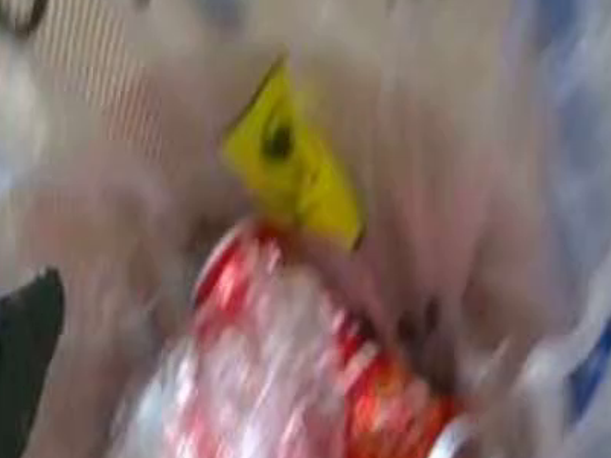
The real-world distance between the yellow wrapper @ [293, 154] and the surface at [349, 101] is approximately 3.0cm.
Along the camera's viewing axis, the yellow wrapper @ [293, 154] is 28.4cm out.
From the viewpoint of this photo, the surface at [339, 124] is 27.2cm away.
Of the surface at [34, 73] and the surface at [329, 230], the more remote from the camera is the surface at [329, 230].
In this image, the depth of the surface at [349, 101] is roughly 26.6cm.
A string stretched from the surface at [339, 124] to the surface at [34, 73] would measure 10.4cm.
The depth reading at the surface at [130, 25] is 25.2cm.
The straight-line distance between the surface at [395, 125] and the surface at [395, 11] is 3.0cm.
